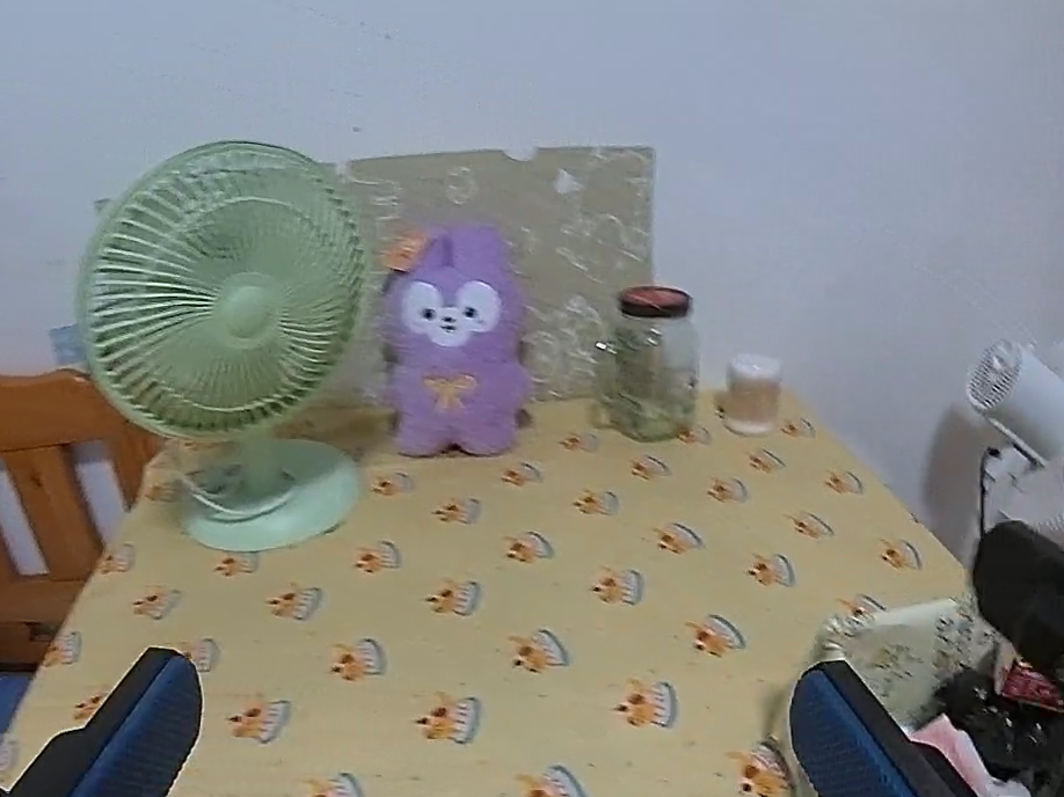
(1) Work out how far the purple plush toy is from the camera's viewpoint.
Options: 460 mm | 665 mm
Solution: 665 mm
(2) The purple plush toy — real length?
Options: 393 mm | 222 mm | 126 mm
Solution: 222 mm
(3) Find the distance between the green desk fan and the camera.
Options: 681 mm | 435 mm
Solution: 435 mm
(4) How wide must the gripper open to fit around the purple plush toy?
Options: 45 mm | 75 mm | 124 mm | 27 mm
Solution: 124 mm
